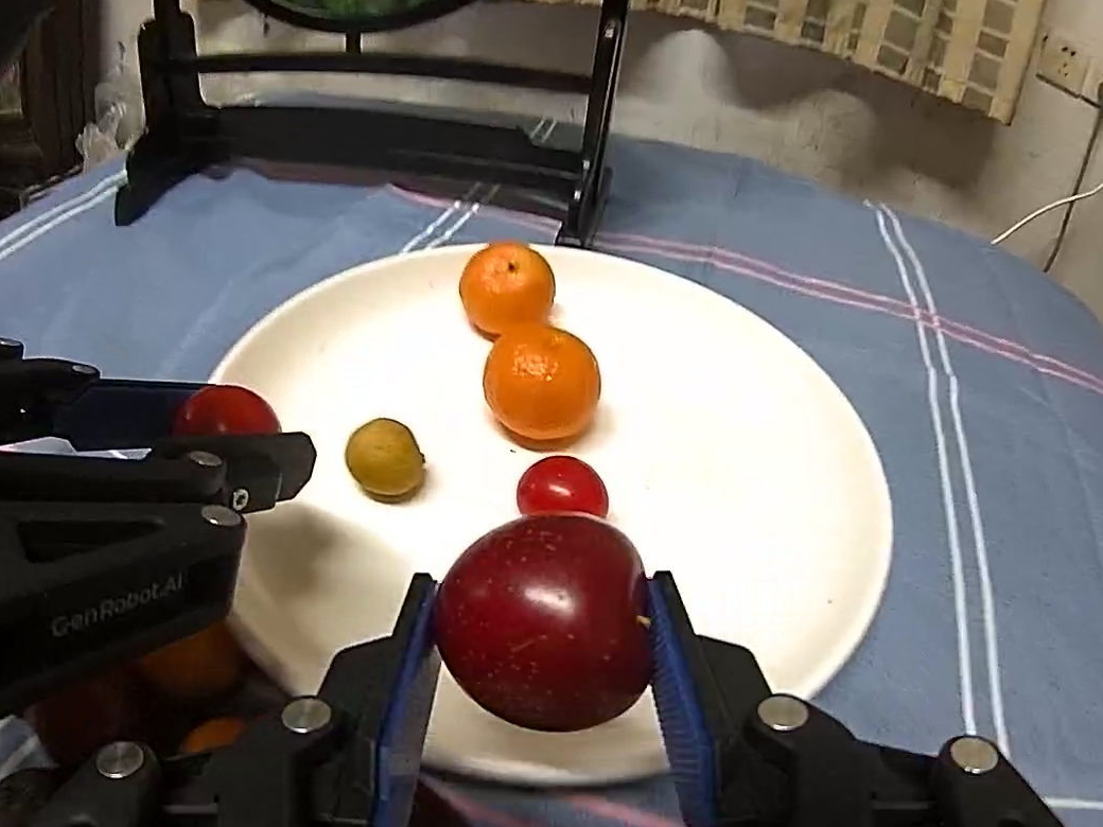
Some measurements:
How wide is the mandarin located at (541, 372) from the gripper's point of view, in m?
Roughly 0.045 m.

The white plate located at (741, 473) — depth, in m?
I'd say 0.252 m.

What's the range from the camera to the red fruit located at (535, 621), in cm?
Roughly 9.8 cm from the viewpoint.

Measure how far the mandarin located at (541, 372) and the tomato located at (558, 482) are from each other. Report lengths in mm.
Roughly 49 mm in a straight line.

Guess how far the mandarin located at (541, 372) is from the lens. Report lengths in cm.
The depth is 23.7 cm.

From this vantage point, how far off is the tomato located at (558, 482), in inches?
Approximately 8.2 in.

